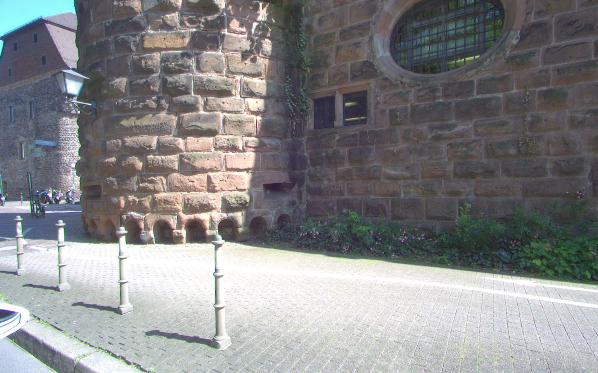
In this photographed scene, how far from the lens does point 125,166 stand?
6.82 m

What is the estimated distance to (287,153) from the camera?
7.66 metres

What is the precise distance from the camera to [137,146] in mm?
6753

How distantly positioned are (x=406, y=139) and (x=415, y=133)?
0.70 feet

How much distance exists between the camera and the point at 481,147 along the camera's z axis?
6080 mm

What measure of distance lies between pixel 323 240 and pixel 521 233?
3564 millimetres

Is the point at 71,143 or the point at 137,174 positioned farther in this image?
the point at 71,143

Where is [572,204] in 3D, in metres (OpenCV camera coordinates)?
(4.80, 0.21, 5.38)

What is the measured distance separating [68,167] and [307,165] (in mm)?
37902

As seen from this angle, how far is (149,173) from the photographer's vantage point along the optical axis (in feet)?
22.2

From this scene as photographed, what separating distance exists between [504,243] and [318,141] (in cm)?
455

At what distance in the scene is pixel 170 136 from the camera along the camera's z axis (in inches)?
265

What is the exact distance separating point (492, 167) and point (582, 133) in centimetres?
142

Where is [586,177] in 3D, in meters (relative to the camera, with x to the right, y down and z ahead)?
(4.96, -0.25, 5.28)

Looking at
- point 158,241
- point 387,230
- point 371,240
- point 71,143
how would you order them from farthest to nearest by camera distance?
point 71,143, point 158,241, point 387,230, point 371,240

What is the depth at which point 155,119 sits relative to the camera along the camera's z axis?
22.0 ft

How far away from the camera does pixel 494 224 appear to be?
193 inches

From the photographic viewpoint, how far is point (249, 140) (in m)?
7.07

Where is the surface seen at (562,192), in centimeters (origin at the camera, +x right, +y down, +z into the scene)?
(468, 0, 545)

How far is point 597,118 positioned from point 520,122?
3.47ft

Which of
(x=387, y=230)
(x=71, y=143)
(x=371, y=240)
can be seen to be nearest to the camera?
(x=371, y=240)

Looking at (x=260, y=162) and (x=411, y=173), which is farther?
(x=260, y=162)

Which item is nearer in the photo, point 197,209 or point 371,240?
point 371,240
